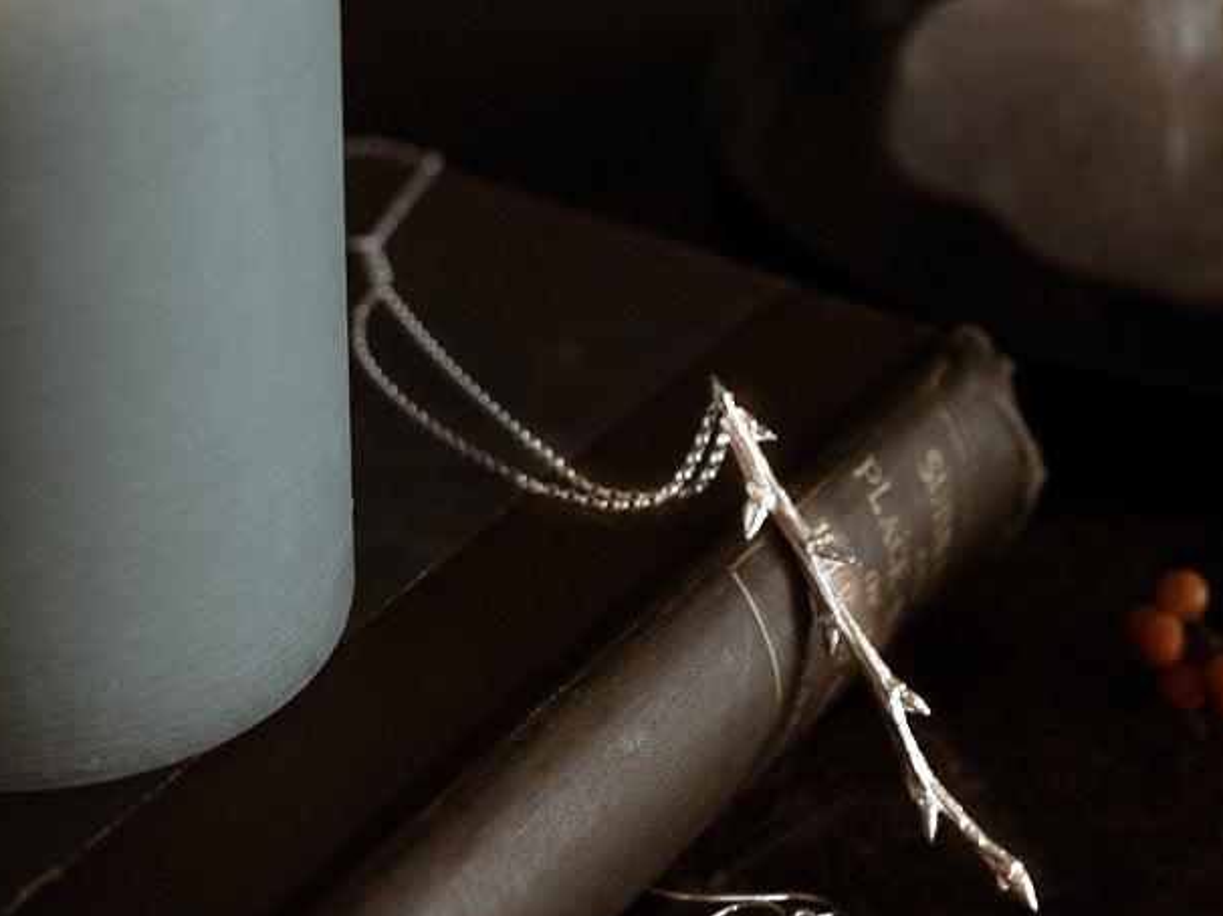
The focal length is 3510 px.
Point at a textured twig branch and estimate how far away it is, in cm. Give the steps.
Position in the image: (856, 642)
Opposite edges: (715, 384), (1030, 908)
Apparent span = sqrt((1030 - 715)^2 + (908 - 384)^2) = 611 px
Actual span: about 5.7 cm
Distance = focal length * actual span / apparent span = 3510 * 5.7 / 611 = 32.7 cm
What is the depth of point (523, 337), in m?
0.367
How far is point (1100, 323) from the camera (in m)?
0.390
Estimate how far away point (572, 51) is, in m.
0.462
